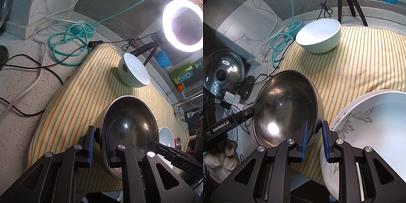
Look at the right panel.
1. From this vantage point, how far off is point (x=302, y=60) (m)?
Maybe 0.244 m.
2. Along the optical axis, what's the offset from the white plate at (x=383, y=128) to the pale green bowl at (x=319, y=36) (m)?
Estimated 0.099 m.
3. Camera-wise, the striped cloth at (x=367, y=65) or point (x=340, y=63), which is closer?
The striped cloth at (x=367, y=65), by the look of it.
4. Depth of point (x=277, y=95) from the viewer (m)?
Looks like 0.192 m.
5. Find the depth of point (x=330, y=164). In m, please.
0.110 m from the camera.
